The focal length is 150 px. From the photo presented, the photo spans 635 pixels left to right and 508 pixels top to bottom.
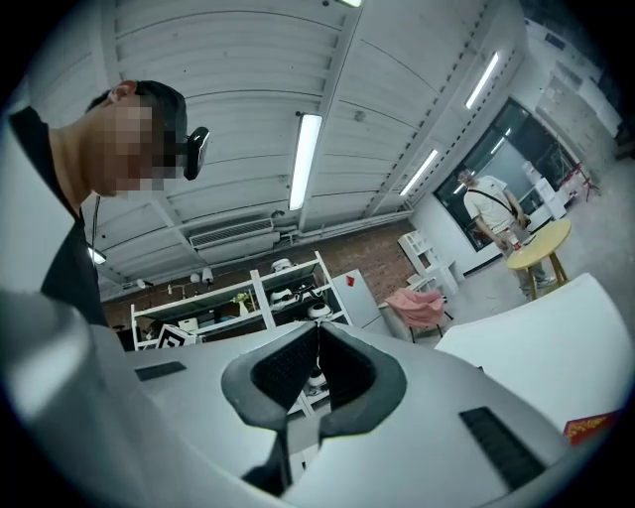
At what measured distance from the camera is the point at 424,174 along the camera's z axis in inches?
133.63

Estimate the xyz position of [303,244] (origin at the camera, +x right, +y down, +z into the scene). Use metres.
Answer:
(-0.357, -0.109, 3.253)

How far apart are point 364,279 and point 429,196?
3424 millimetres

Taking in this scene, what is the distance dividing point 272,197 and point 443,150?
166.39 inches

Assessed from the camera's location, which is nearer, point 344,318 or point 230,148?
point 230,148

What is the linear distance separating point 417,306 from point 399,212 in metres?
3.009

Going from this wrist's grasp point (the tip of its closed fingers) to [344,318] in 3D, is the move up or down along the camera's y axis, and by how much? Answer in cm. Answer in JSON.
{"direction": "down", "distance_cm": 93.9}

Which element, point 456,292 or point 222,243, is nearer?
point 222,243

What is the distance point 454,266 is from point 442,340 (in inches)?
180.91

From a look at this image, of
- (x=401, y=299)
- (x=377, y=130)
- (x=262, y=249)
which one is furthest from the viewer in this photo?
(x=262, y=249)

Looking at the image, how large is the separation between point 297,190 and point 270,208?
817mm

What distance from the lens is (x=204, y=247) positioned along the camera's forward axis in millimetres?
2035

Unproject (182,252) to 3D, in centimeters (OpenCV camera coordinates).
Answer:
(-248.1, 5.4, 215.2)

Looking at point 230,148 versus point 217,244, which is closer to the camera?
point 230,148

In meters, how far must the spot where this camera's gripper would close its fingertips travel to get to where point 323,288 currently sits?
2.068

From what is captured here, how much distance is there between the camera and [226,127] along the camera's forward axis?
1.116 metres

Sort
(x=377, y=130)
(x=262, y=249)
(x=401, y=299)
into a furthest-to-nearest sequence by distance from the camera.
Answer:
(x=262, y=249) > (x=401, y=299) > (x=377, y=130)

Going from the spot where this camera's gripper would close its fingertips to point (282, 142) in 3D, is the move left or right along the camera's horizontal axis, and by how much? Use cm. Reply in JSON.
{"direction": "left", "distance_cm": 43.4}

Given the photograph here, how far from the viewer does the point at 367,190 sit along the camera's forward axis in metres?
3.170

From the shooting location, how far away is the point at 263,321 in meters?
2.228

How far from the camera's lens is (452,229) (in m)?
3.486

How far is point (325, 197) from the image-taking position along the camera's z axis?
281.3 cm

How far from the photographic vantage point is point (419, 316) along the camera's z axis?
5.962 ft

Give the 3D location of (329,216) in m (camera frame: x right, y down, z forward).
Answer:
(0.244, -0.768, 3.455)

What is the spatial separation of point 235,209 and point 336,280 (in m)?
1.922

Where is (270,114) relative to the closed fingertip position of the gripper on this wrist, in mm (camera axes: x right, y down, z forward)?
(-500, -1449, 1092)

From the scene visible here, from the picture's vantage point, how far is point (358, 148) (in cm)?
203.9
